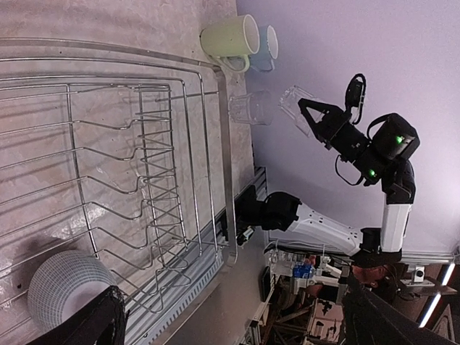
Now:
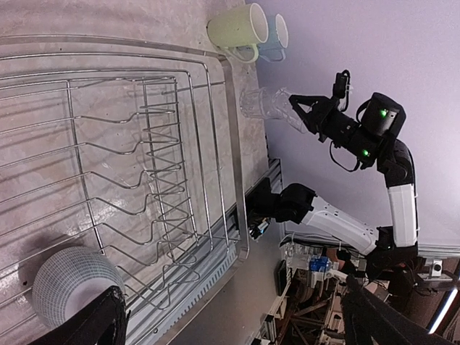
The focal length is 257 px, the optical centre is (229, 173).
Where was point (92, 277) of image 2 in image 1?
[88, 280]
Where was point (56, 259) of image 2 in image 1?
[52, 262]
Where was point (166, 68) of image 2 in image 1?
[160, 76]
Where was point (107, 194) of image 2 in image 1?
[101, 199]
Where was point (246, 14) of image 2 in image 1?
[239, 25]
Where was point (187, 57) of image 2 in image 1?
[182, 66]
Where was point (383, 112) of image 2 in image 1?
moved
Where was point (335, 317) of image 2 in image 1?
[318, 323]
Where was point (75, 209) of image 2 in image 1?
[70, 213]
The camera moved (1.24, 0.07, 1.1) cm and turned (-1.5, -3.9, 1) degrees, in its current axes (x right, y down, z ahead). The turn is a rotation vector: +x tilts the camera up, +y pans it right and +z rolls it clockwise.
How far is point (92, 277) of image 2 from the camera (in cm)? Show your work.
Same point in image 1: (88, 280)
Lens distortion: too large to triangulate
Estimated depth ≈ 20.8 cm
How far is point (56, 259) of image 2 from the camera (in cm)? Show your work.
Same point in image 1: (52, 262)
Lens distortion: too large to triangulate
Estimated depth ≈ 20.2 cm
